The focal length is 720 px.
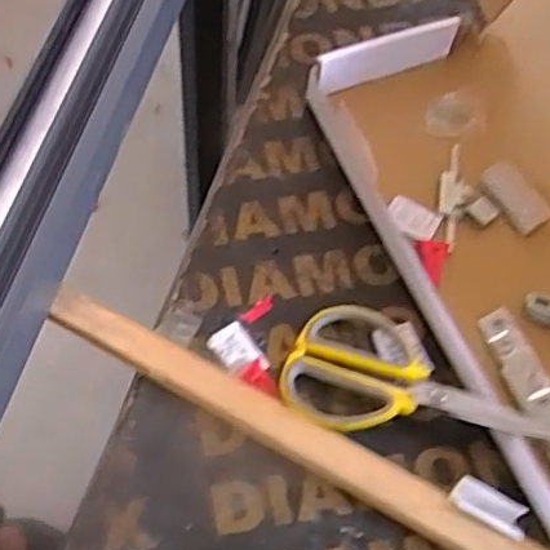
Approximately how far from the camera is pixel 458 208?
1.874ft

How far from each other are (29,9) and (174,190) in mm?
647

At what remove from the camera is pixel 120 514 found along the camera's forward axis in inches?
16.94

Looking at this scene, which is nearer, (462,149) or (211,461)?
(211,461)

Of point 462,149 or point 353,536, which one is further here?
point 462,149

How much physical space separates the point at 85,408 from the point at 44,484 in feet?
0.575

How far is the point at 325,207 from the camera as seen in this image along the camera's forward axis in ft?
1.861

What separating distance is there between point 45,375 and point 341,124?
101.3 cm

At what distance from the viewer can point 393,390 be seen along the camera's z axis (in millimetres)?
469

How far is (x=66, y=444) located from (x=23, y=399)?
0.137m

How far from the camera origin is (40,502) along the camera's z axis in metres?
1.227

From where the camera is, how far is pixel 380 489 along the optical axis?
1.458 feet

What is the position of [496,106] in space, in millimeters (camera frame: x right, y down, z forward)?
(169, -126, 617)

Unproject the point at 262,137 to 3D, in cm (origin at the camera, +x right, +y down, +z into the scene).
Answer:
(-1.2, -10.5, 59.8)

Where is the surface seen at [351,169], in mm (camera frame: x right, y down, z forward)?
(56, -76, 580)

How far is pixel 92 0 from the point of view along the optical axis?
0.578 meters

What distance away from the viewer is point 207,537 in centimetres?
43.1

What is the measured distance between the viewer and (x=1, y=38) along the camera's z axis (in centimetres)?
174.6

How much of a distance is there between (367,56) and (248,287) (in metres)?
0.217
